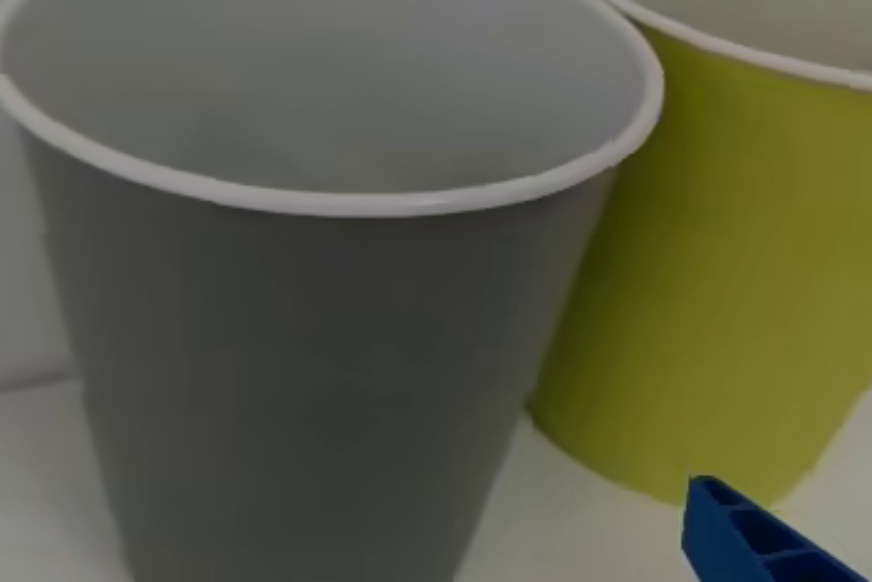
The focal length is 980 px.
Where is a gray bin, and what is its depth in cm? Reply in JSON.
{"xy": [308, 263], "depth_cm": 24.0}
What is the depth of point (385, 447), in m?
0.300
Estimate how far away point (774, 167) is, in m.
0.340
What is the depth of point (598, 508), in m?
0.451
